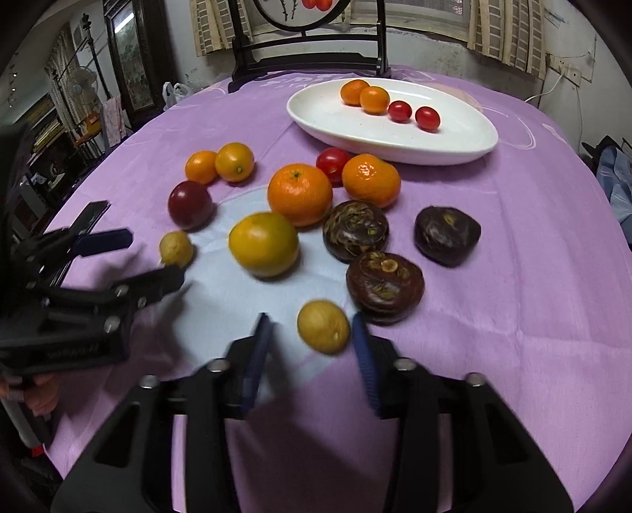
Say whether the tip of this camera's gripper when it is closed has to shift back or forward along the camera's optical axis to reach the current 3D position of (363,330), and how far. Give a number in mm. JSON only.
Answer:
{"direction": "back", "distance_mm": 27}

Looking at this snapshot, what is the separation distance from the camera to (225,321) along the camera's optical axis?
0.132 metres

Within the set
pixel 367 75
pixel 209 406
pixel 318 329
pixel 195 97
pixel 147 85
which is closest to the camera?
pixel 209 406

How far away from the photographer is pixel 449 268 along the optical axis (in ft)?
0.448

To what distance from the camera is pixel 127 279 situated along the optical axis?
0.326ft

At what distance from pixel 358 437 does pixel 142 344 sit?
0.141 m

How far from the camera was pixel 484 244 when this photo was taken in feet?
0.470

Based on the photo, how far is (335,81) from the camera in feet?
0.975

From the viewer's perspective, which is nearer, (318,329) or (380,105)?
(318,329)

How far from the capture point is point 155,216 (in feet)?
0.656

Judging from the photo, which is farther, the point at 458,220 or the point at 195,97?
the point at 195,97

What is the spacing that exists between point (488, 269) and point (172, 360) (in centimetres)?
20.9

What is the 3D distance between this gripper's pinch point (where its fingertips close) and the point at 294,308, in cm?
1.5

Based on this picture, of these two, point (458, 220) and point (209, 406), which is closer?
point (209, 406)

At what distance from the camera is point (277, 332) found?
127mm

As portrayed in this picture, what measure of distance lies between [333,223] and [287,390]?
0.098m

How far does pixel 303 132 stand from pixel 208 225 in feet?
0.507

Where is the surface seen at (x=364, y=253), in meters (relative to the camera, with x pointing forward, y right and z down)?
(0.133, 0.029, -0.003)

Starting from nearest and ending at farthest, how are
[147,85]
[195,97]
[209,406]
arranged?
1. [209,406]
2. [195,97]
3. [147,85]

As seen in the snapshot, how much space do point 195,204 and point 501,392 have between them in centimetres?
23.5

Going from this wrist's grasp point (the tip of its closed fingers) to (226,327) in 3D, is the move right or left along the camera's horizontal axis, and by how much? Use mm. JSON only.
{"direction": "left", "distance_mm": 51}

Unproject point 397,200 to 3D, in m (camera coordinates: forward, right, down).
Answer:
(0.176, 0.065, -0.044)

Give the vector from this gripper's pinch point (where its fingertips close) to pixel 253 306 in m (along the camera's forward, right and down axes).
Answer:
(0.008, -0.036, -0.008)

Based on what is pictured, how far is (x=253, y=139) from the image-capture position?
0.259 meters

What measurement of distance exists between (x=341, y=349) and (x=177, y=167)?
0.269 m

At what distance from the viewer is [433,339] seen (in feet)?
0.370

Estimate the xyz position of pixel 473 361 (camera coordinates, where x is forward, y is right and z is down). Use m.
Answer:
(0.100, 0.085, 0.055)
